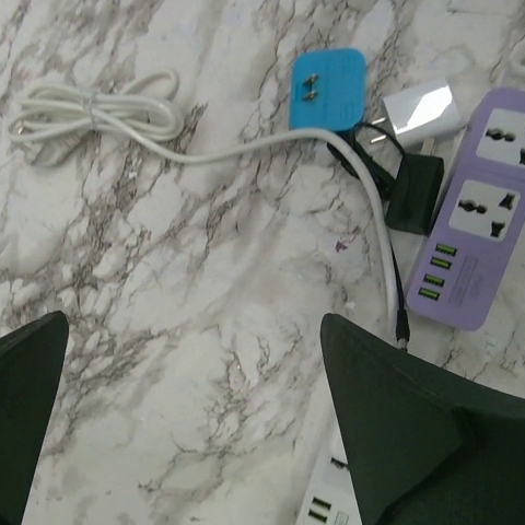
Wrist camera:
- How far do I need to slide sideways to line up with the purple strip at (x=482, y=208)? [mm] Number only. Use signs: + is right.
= +184
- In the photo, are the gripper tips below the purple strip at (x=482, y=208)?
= yes
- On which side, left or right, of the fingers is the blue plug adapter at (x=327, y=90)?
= right
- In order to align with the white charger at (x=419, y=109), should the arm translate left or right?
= right
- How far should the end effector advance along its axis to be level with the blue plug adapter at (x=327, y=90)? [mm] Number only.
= 233
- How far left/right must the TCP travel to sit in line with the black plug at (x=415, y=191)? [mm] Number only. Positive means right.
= +142
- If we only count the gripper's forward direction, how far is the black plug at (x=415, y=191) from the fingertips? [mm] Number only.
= 141
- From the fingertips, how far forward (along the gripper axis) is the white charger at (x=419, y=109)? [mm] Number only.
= 193
